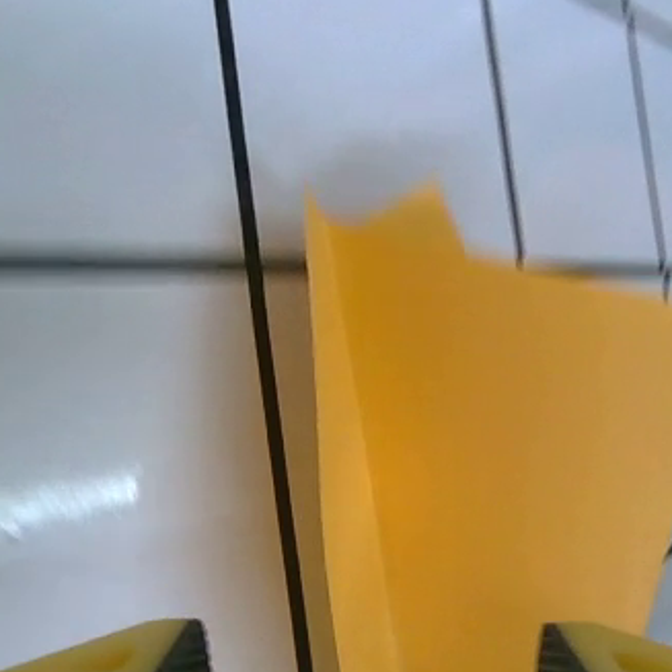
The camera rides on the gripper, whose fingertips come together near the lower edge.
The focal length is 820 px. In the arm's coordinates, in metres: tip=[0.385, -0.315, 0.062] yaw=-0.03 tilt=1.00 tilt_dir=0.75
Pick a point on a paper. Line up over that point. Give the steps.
Paper: pixel (510, 461)
Going straight down, the gripper lands at: (103, 611)
Gap right in the picture ~ 0.064 m
Gap up in the picture ~ 0.026 m
Picture right, in the arm's axes = (cos(yaw), sin(yaw)) = (cos(-0.03), sin(-0.03)) = (1.000, -0.030)
Picture up, in the arm's axes = (-sin(yaw), cos(yaw)) = (0.030, 1.000)
Move = gap right * picture right + gap up * picture up = 0.064 * (1.000, -0.030) + 0.026 * (0.030, 1.000) = (0.065, 0.024) m
Target = tip + move = (0.385, -0.315) + (0.065, 0.024) = (0.450, -0.291) m
Length of the move = sqrt(0.065**2 + 0.024**2) = 0.069 m
Lined up to begin with (within 0.02 m)? 0.069 >= 0.02, so no
